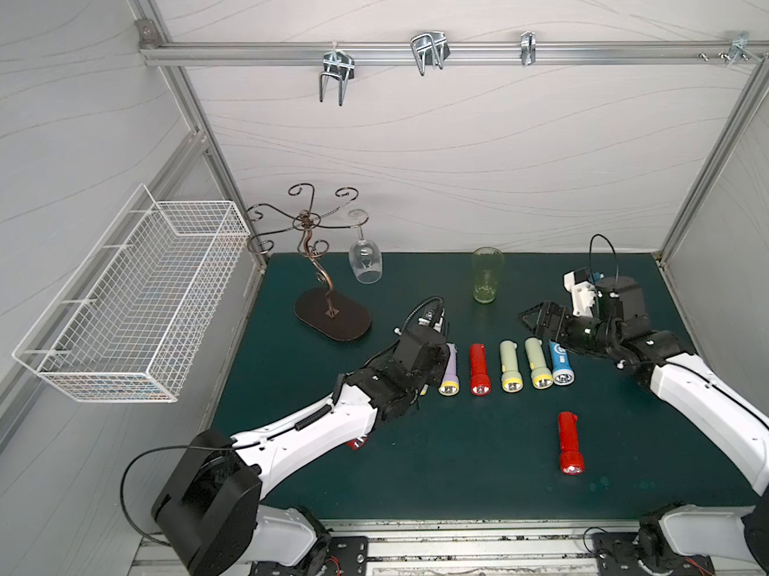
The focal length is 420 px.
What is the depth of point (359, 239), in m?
0.895
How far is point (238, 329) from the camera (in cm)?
114.1
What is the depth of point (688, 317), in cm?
116.6
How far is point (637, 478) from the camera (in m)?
0.854
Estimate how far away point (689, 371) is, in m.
0.549
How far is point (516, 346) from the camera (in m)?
1.020
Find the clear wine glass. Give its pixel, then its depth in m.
(367, 257), 0.915 m
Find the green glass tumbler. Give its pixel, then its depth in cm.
(486, 261), 106.0 cm
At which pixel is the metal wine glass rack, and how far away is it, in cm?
(308, 223), 86.4 cm
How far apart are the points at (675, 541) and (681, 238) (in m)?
0.838
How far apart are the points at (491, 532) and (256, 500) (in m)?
0.505
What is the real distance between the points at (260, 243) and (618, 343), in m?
1.004
